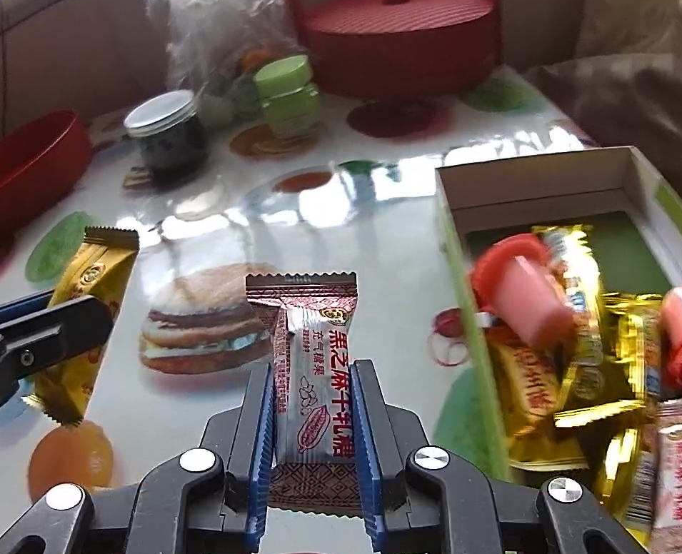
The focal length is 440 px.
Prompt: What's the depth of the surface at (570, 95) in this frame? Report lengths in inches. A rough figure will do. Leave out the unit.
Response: 21

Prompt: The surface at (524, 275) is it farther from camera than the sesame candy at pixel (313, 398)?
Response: Yes

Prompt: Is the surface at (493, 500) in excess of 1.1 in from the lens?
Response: Yes

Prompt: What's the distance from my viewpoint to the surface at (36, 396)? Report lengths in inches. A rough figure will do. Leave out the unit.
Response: 5

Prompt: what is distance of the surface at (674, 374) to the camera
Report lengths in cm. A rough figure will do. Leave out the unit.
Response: 16

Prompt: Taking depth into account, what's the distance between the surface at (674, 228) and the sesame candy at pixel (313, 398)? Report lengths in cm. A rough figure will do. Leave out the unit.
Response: 24

